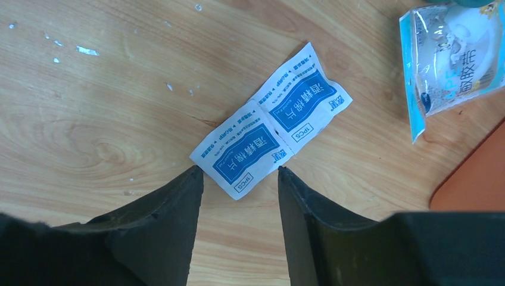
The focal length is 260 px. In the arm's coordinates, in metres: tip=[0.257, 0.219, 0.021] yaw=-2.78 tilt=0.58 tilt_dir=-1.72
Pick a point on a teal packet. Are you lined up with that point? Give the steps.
Teal packet: pixel (451, 34)
Spot straight below the gripper: (237, 169)
Gap right in the picture ≈ 0.131 m
Gap up in the picture ≈ 0.075 m
Picture right, in the arm's axes = (cos(yaw), sin(yaw)) = (cos(-2.78), sin(-2.78)) = (-0.935, -0.354)
Picture up, in the arm's axes = (-sin(yaw), cos(yaw)) = (0.354, -0.935)
Move = gap right * picture right + gap up * picture up = 0.131 * (-0.935, -0.354) + 0.075 * (0.354, -0.935) = (-0.096, -0.116) m
Target = tip + move = (0.257, 0.219) + (-0.096, -0.116) = (0.161, 0.103) m
Distance to move = sqrt((-0.096)^2 + (-0.116)^2) = 0.151 m
Lined up (within 0.02 m)? 0.151 >= 0.02, so no
